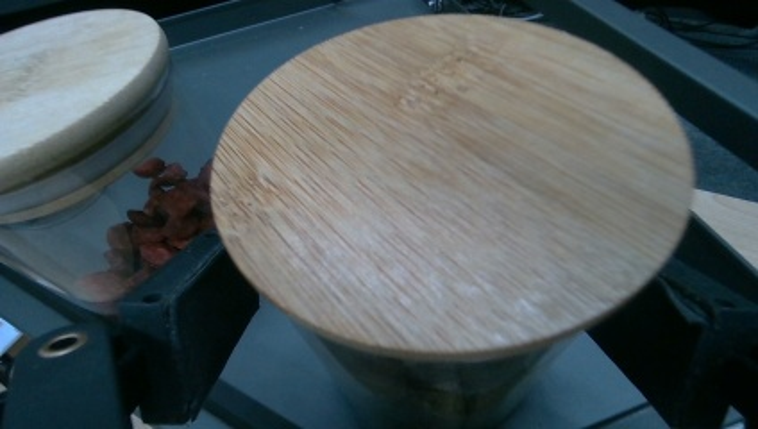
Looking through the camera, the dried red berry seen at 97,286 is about 11 cm away.
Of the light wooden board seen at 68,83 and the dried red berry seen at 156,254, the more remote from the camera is the dried red berry.
